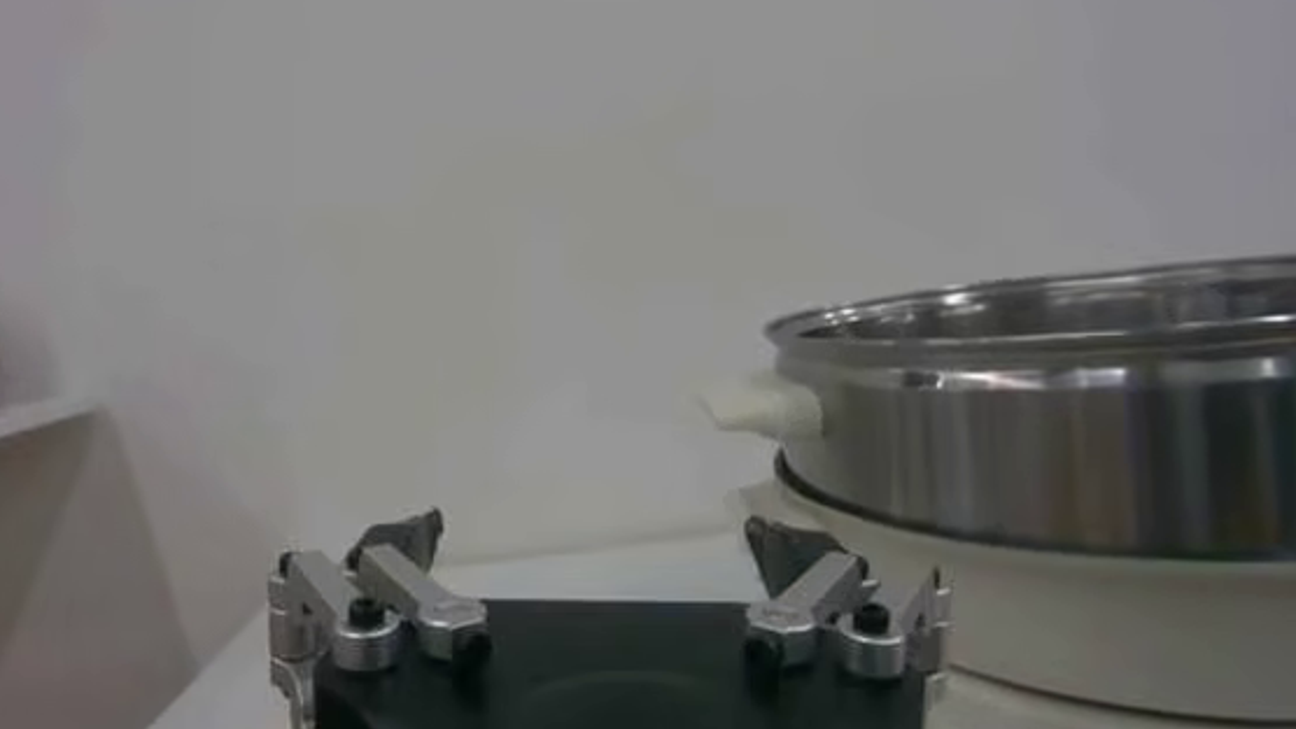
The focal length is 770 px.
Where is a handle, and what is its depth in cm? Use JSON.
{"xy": [758, 404], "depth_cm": 34.6}
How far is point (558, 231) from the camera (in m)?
0.703
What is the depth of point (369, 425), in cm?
73.1
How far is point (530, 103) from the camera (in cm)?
69.0
